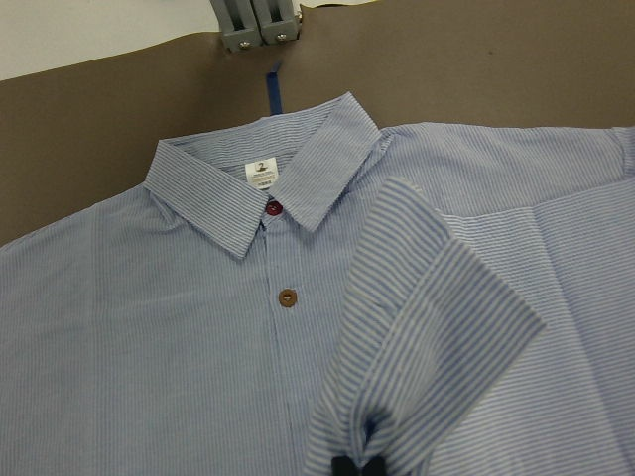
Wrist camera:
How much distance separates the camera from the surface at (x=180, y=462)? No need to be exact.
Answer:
Approx. 30 cm.
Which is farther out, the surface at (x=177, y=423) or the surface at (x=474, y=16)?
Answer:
The surface at (x=474, y=16).
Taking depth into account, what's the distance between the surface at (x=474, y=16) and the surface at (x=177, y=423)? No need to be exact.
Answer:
Approx. 40 cm.
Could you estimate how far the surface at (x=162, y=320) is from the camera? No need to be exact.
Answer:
Approx. 34 cm.
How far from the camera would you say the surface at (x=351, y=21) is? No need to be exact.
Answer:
Approx. 41 cm.
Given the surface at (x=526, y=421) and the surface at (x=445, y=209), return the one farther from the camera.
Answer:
The surface at (x=445, y=209).
